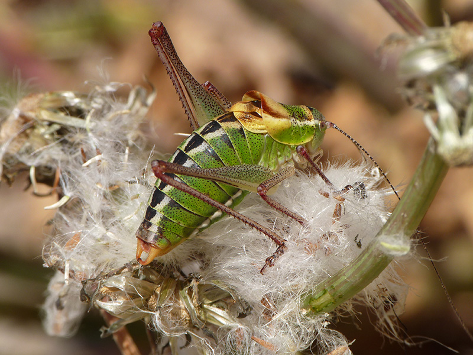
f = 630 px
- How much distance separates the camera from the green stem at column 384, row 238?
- around 1.7 in
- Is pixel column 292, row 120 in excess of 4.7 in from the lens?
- no
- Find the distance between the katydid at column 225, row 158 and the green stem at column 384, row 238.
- around 0.7 in
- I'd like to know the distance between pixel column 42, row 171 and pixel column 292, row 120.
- around 1.0 in
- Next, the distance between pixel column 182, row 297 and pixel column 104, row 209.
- around 0.5 in
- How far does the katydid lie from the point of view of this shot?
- around 2.2 in
